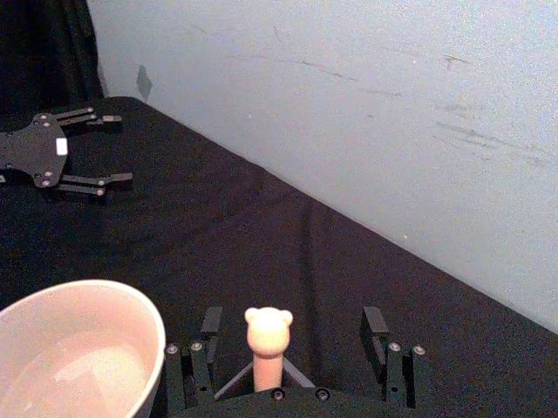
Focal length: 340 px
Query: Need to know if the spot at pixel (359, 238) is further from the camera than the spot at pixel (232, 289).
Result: yes
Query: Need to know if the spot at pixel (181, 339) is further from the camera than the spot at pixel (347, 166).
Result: no
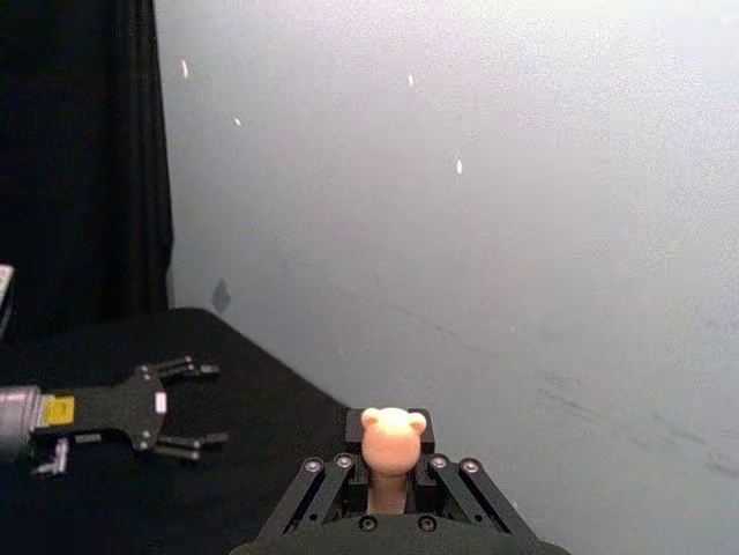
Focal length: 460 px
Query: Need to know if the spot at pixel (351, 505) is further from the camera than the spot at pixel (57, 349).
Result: no
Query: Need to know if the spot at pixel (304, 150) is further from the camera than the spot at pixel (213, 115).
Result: no
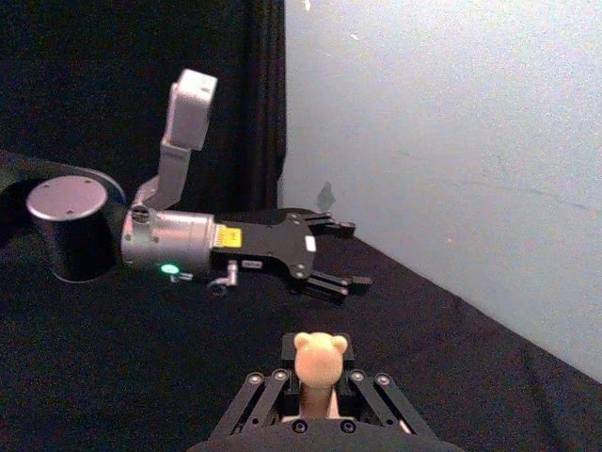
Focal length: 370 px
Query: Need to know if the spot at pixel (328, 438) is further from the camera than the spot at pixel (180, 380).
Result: no
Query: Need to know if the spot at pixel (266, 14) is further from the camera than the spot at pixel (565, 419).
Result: yes
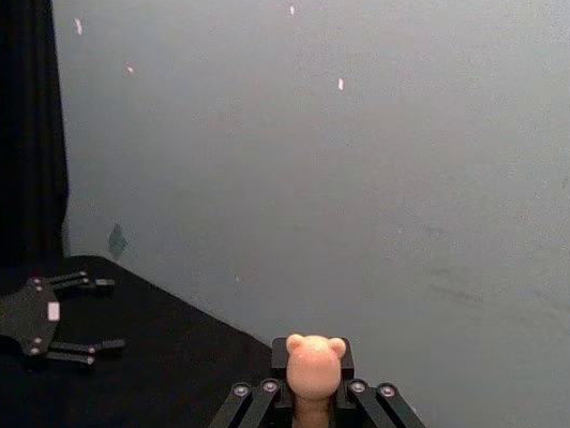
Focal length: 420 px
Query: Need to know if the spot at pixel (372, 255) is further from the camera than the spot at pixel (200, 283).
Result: no
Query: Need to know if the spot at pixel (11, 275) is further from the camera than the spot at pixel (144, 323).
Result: yes
